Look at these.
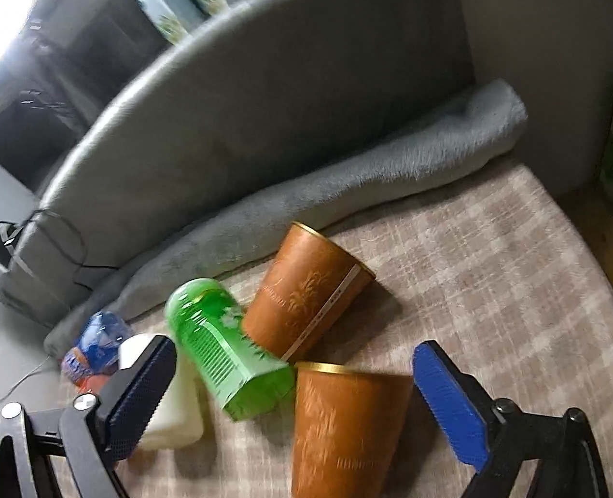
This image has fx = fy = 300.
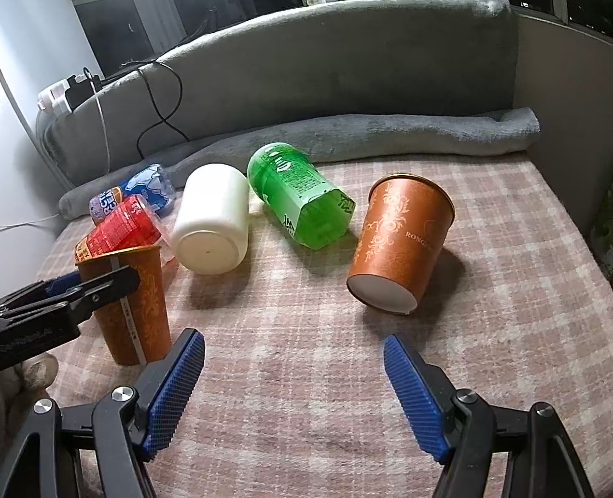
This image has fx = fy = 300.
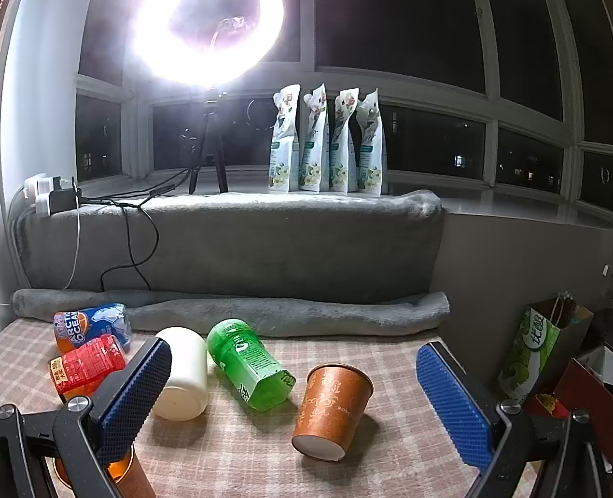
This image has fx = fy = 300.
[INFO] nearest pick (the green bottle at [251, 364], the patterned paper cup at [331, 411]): The patterned paper cup.
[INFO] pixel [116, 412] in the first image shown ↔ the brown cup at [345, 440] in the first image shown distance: 0.106 m.
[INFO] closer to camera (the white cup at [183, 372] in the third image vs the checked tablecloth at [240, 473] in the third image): The checked tablecloth.
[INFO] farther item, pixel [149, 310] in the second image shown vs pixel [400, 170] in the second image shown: Pixel [400, 170] in the second image shown.
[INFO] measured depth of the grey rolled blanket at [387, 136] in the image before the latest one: 0.328 m.
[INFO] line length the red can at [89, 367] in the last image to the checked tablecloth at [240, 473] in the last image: 0.192 m.
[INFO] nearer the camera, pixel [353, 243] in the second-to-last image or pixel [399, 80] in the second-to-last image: Pixel [353, 243] in the second-to-last image.
